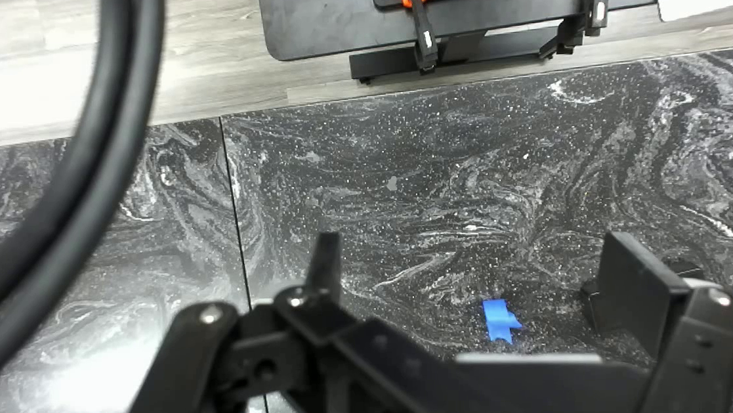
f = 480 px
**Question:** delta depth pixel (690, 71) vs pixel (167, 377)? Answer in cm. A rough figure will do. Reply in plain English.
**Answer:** 42 centimetres behind.

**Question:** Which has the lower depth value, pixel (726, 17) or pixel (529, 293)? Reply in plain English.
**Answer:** Pixel (529, 293).

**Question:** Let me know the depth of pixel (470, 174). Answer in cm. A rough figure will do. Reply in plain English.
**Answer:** That's 54 centimetres.

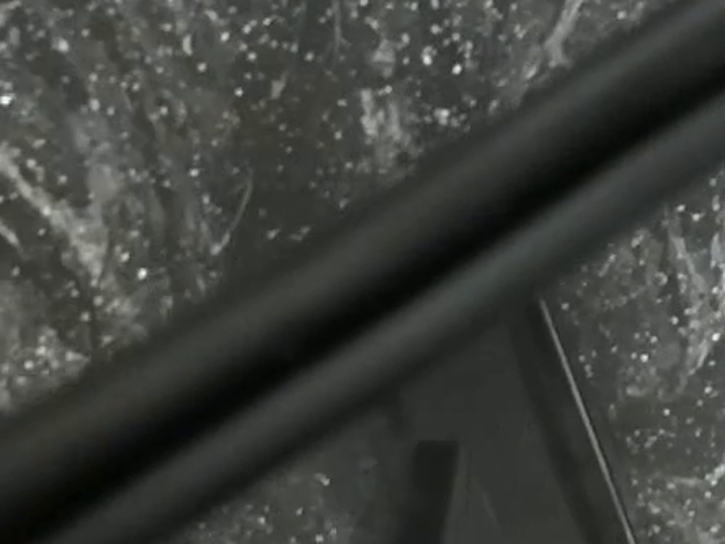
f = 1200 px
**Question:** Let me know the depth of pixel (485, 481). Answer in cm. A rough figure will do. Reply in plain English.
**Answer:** That's 30 centimetres.

